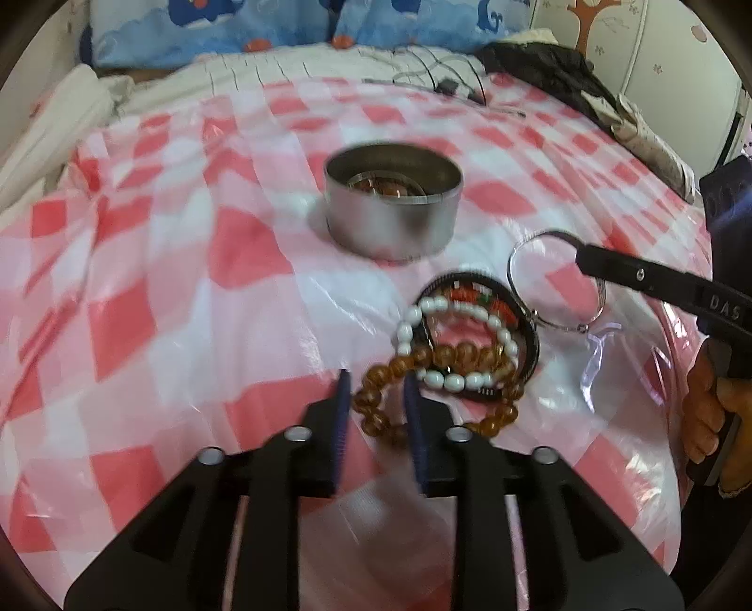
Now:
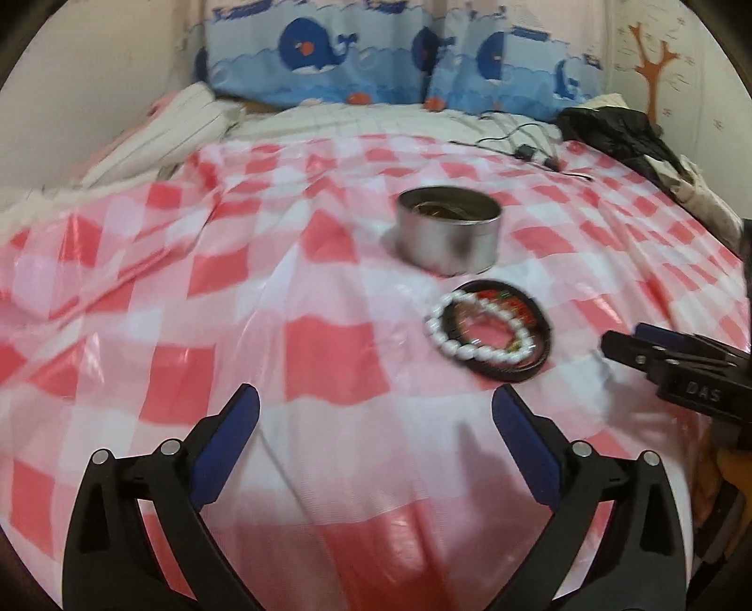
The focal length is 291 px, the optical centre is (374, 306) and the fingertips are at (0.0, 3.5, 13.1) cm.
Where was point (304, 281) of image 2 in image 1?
[229, 324]
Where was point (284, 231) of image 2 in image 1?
[186, 243]
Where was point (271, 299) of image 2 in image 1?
[197, 364]
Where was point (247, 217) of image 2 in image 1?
[139, 228]
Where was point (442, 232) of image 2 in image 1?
[391, 213]
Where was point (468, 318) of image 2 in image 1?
[439, 323]
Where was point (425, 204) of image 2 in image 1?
[362, 177]
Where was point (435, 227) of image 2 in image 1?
[382, 208]
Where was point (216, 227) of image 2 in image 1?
[105, 253]
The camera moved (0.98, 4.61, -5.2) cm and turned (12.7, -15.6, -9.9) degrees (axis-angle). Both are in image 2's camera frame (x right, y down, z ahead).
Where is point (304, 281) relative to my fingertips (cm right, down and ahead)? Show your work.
Same point in image 1: (229, 324)
Lens distortion: small
Corrected for the turn = (229, 324) rotated by (-12.7, 15.6, 9.9) degrees = (309, 369)
Parallax in y = 369 − 281 = 88 px
Pixels from centre = 369 − 306 = 63 px
Depth = (focal length × move down − pixels from centre × move ahead) ÷ parallax = (291 × 4.61 − 63 × (-5.2)) ÷ 88 = (1341.51 − (-327.6)) ÷ 88 = 1669.11 ÷ 88 = 19.0 cm
Right of the camera = (x − centre x) × depth ÷ focal length = (304 − 374) × 19.0 ÷ 291 = -4.6 cm
Down from the camera = (y − centre y) × depth ÷ focal length = (281 − 306) × 19.0 ÷ 291 = -1.6 cm
From the fingertips = (right, down, depth) − fingertips = (-4.6, -1.6, 19.0) − (0.0, 3.5, 13.1) = (-4.6, -5.1, 5.9) cm
Between the fingers? no
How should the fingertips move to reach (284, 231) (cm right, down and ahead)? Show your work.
Same point in image 1: (186, 243)
Lens distortion: too large to triangulate
Depth by eye ≈ 23.0 cm
Right of the camera ≈ -7.5 cm
Down from the camera ≈ -6.3 cm
From the fingertips = (right, down, depth) − fingertips = (-7.5, -6.3, 23.0) − (0.0, 3.5, 13.1) = (-7.5, -9.8, 9.9) cm
Between the fingers? no
